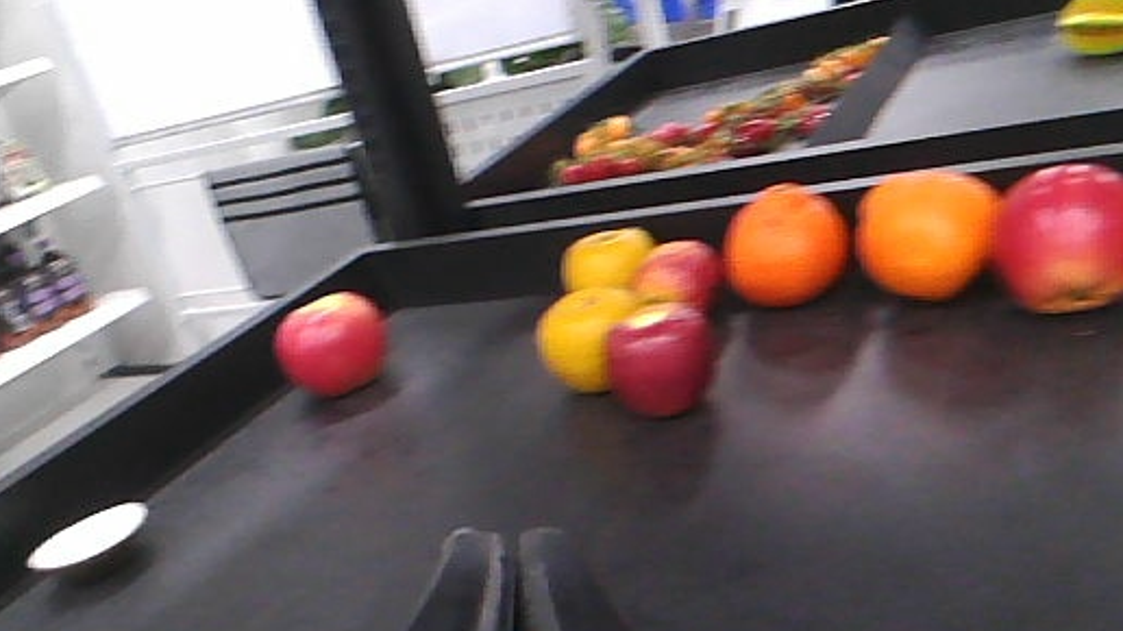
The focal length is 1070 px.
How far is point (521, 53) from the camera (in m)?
1.756
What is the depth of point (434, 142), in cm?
115.7
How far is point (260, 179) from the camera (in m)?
2.180
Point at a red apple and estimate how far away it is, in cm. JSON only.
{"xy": [1076, 236], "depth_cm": 68.2}
